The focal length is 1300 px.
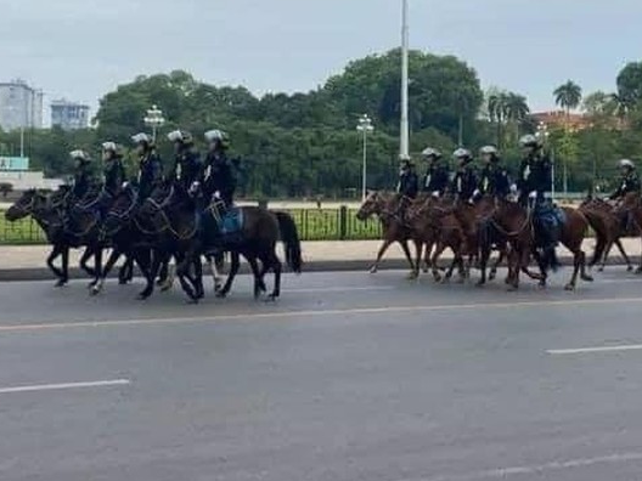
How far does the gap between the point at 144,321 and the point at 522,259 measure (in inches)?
327

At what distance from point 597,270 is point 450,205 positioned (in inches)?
185

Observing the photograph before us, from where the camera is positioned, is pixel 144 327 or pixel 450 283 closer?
pixel 144 327

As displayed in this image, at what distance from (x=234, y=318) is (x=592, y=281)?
9.29m

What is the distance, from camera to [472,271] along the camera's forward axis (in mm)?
25585

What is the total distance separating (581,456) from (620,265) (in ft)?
65.8

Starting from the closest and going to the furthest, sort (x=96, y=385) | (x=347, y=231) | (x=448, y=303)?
(x=96, y=385) < (x=448, y=303) < (x=347, y=231)

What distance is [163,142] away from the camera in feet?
236

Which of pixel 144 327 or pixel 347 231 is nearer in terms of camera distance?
pixel 144 327

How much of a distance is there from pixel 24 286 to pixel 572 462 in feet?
45.7

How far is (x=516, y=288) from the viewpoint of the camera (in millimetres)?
21043

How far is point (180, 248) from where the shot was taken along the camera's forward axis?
743 inches

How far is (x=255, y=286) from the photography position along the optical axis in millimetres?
18894

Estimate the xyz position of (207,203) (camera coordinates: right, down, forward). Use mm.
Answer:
(-1642, -541, 18861)

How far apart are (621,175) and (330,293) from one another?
984 cm

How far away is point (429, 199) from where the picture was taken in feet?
75.6

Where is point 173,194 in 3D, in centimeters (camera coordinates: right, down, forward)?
(-214, -67, 1895)

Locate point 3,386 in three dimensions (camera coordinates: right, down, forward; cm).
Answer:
(-253, 116, 1055)

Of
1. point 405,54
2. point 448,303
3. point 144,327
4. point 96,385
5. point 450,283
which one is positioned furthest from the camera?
point 405,54

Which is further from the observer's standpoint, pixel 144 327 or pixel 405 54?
pixel 405 54

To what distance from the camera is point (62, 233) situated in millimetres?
20262

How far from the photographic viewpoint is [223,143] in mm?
19201

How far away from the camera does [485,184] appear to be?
22801mm
